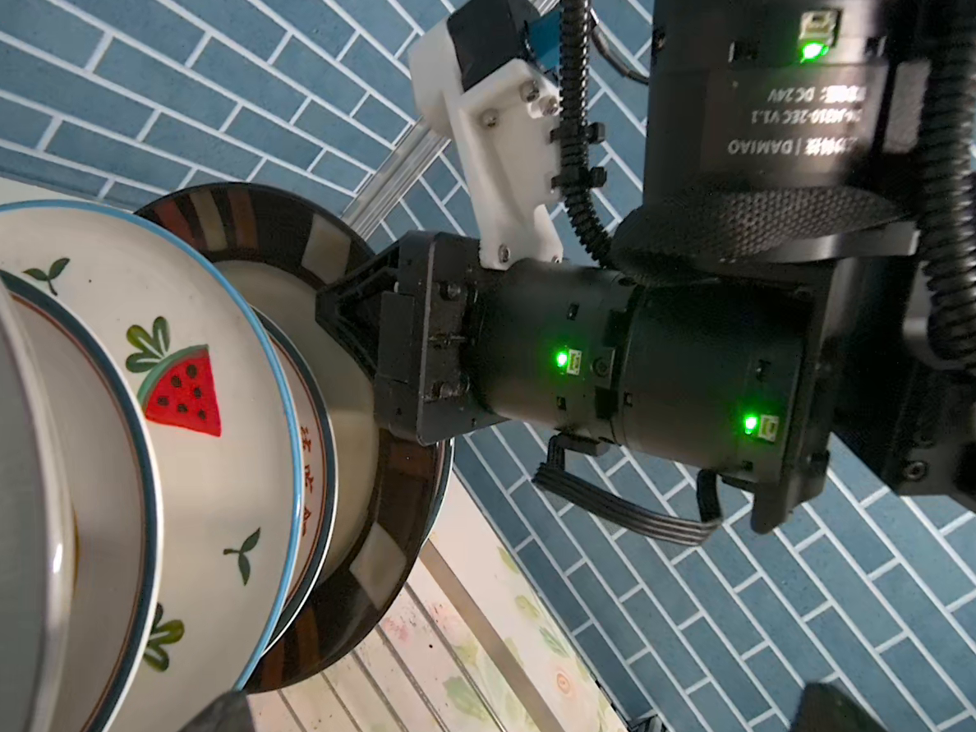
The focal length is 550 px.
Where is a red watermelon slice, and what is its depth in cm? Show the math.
Position in the image: (179, 384)
Edges: (161, 317), (179, 426)
Apparent span = √((179 − 161)² + (426 − 317)²) = 110 px
Real span ≈ 4.0 cm
Distance from the camera = focal length × real span / apparent span = 550 × 4.0 / 110 = 20.0 cm
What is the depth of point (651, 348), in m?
0.156
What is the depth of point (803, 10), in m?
0.112
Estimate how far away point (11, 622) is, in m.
0.123
